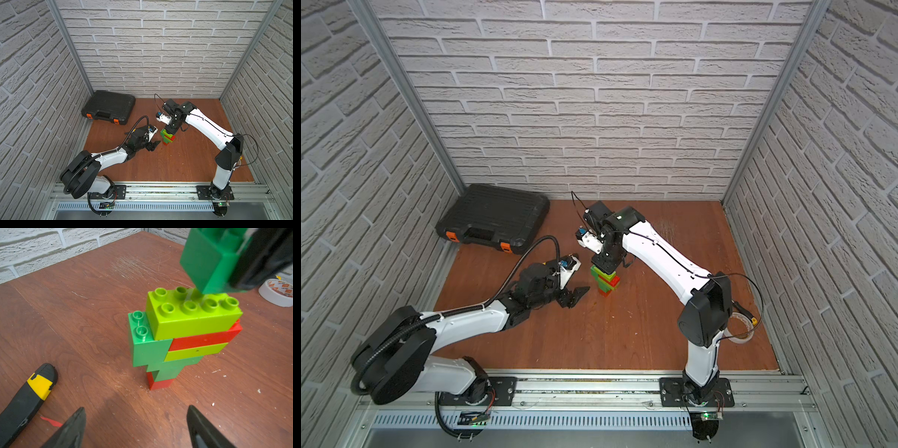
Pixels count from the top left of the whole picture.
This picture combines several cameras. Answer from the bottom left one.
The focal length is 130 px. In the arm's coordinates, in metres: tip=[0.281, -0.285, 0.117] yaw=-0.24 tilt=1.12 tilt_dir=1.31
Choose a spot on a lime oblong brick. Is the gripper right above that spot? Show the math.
Lime oblong brick: at (192, 315)
Where the gripper would land: (135, 425)
Gap right in the picture ≈ 0.033 m
Gap up in the picture ≈ 0.041 m
Picture right, in the arm's axes = (cos(yaw), sin(yaw)) = (cos(-0.24), sin(-0.24)) = (0.971, -0.238)
Picture up, in the arm's axes = (-sin(yaw), cos(yaw)) = (0.238, 0.971)
Move = gap right × picture right + gap up × picture up = 0.033 × (0.971, -0.238) + 0.041 × (0.238, 0.971) = (0.042, 0.032) m
Target = tip + move = (0.281, -0.285) + (0.042, 0.032) = (0.323, -0.253) m
Distance to move = √(0.042² + 0.032²) = 0.053 m
Lined up (within 0.02 m)? 0.053 ≥ 0.02, so no
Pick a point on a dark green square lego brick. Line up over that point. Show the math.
Dark green square lego brick: at (208, 258)
Where the gripper would land: (135, 425)
Gap right in the picture ≈ 0.033 m
Gap up in the picture ≈ 0.049 m
Picture right, in the arm's axes = (cos(yaw), sin(yaw)) = (cos(-0.24), sin(-0.24)) = (0.971, -0.238)
Picture up, in the arm's axes = (-sin(yaw), cos(yaw)) = (0.238, 0.971)
Move = gap right × picture right + gap up × picture up = 0.033 × (0.971, -0.238) + 0.049 × (0.238, 0.971) = (0.044, 0.040) m
Target = tip + move = (0.281, -0.285) + (0.044, 0.040) = (0.325, -0.245) m
Distance to move = √(0.044² + 0.040²) = 0.059 m
Lined up before moving (within 0.02 m)? 0.059 ≥ 0.02, so no
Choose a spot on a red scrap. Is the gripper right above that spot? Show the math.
Red scrap: at (51, 421)
Where the gripper would land: (135, 425)
Gap right in the picture ≈ -0.117 m
Gap up in the picture ≈ 0.004 m
Picture right, in the arm's axes = (cos(yaw), sin(yaw)) = (cos(-0.24), sin(-0.24)) = (0.971, -0.238)
Picture up, in the arm's axes = (-sin(yaw), cos(yaw)) = (0.238, 0.971)
Move = gap right × picture right + gap up × picture up = -0.117 × (0.971, -0.238) + 0.004 × (0.238, 0.971) = (-0.113, 0.032) m
Target = tip + move = (0.281, -0.285) + (-0.113, 0.032) = (0.168, -0.253) m
Distance to move = √((-0.113)² + 0.032²) = 0.117 m
Lined up (within 0.02 m)? 0.117 ≥ 0.02, so no
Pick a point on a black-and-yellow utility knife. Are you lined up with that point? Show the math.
Black-and-yellow utility knife: at (24, 402)
Where the gripper would land: (135, 425)
Gap right in the picture ≈ -0.154 m
Gap up in the picture ≈ 0.024 m
Picture right, in the arm's axes = (cos(yaw), sin(yaw)) = (cos(-0.24), sin(-0.24)) = (0.971, -0.238)
Picture up, in the arm's axes = (-sin(yaw), cos(yaw)) = (0.238, 0.971)
Move = gap right × picture right + gap up × picture up = -0.154 × (0.971, -0.238) + 0.024 × (0.238, 0.971) = (-0.144, 0.060) m
Target = tip + move = (0.281, -0.285) + (-0.144, 0.060) = (0.137, -0.225) m
Distance to move = √((-0.144)² + 0.060²) = 0.156 m
Lined up (within 0.02 m)? 0.156 ≥ 0.02, so no
